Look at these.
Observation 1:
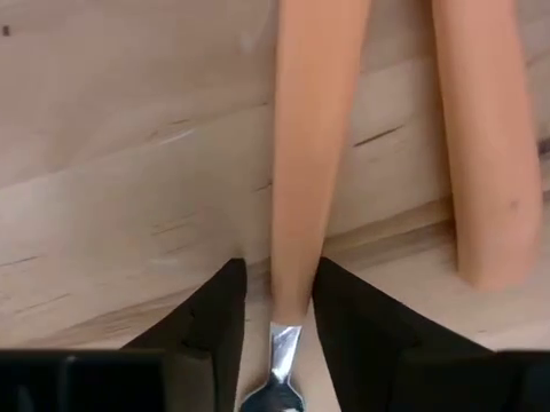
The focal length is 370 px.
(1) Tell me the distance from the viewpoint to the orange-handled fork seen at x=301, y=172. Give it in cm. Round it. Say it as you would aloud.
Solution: Nine centimetres
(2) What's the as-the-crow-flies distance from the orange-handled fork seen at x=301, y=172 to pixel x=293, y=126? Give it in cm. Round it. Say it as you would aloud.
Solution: One centimetre
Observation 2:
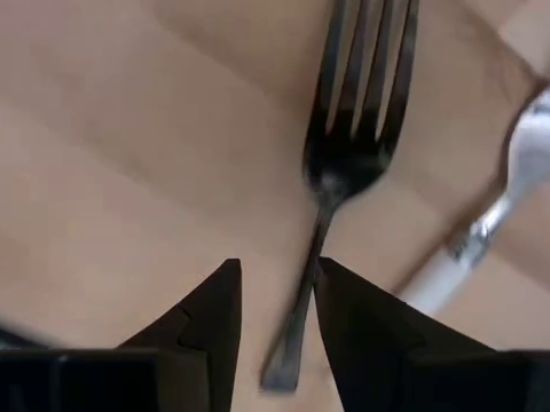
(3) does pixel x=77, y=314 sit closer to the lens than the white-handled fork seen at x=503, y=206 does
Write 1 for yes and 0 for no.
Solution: 0
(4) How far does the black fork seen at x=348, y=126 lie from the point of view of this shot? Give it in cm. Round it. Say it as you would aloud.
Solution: Ten centimetres
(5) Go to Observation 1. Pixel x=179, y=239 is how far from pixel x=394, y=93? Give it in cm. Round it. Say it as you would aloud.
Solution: Seven centimetres
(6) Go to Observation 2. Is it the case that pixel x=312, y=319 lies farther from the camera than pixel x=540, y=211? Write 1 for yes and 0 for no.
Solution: 1
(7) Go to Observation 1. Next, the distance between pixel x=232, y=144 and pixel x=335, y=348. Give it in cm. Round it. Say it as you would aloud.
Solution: Six centimetres
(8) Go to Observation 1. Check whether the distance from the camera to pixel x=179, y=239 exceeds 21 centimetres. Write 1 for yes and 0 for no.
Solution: 0
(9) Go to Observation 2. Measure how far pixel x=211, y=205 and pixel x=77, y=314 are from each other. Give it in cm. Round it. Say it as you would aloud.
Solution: Eight centimetres
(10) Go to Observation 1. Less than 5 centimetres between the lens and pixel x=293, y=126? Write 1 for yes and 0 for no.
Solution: 0
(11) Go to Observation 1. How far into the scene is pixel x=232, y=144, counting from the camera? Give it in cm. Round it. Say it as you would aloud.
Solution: Ten centimetres
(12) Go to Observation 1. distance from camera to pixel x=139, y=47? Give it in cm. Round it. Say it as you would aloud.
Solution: Nine centimetres
